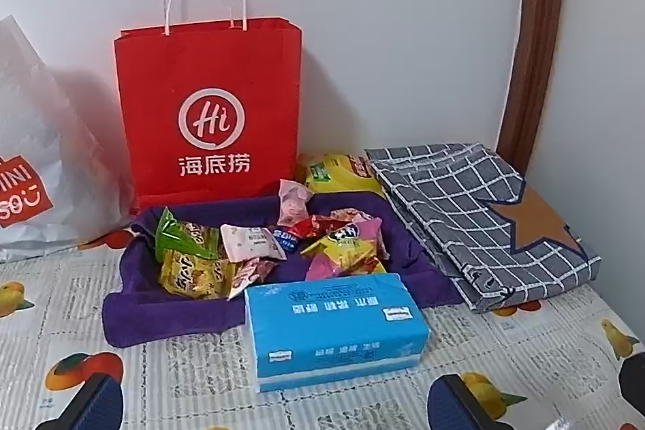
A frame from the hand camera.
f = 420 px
Q: Scanning the image column by column from left to right, which do you reach first, the green packet at (189, 238) or the blue tissue pack?
Options: the green packet | the blue tissue pack
A: the green packet
Q: Pulling a blind down over this picture from the top, which disappears first: the blue tissue pack or the green packet at (189, 238)?
Options: the green packet | the blue tissue pack
A: the green packet
Q: Is it true that the red paper bag at (208, 93) is anywhere but the left half of the image?
Options: no | yes
A: no
Q: If this photo were rotated a full 360 degrees, would the blue tissue pack end up to the right or left of the green packet at (189, 238)?
Options: left | right
A: right
